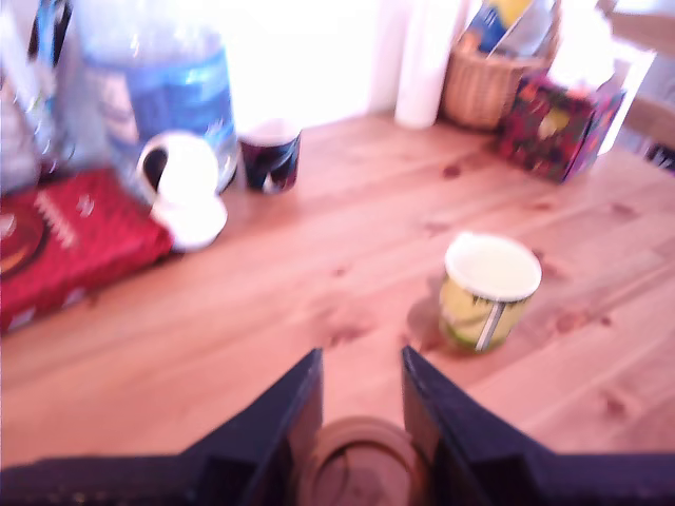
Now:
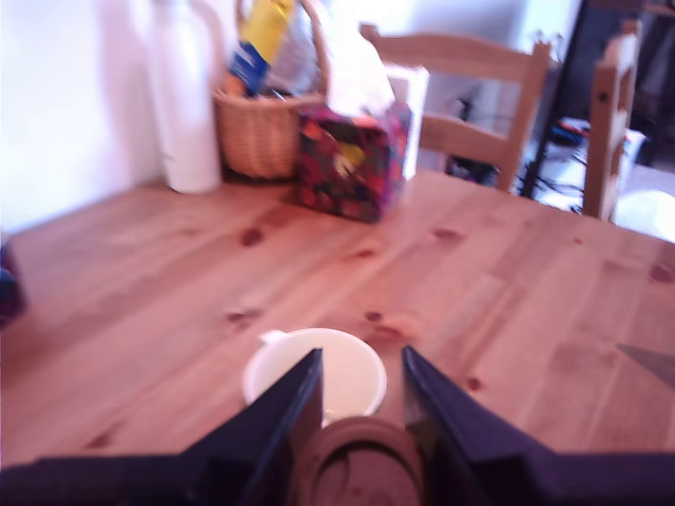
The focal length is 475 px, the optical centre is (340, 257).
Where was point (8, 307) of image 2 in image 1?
[288, 178]
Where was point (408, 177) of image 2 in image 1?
[602, 151]
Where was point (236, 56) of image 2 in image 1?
[478, 17]
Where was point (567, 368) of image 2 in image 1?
out of view
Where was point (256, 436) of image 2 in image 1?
on the gripper
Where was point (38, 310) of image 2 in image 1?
[302, 186]
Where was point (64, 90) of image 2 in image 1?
[345, 29]
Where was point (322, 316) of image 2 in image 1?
hidden
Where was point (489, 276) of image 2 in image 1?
[651, 252]
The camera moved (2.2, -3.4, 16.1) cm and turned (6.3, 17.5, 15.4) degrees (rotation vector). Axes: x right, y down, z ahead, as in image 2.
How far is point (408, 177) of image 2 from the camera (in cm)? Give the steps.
Same point in image 1: (602, 151)
Lens distortion: small
Without the rotation = (602, 151) rotated by (-6.3, -17.5, -15.4) degrees = (408, 173)
Parallax in y = 173 - 177 = -4 px, too small to triangulate
Depth: about 70.2 cm
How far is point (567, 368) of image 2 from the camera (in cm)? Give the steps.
Same point in image 1: out of view, so can't triangulate
Depth: about 39.9 cm
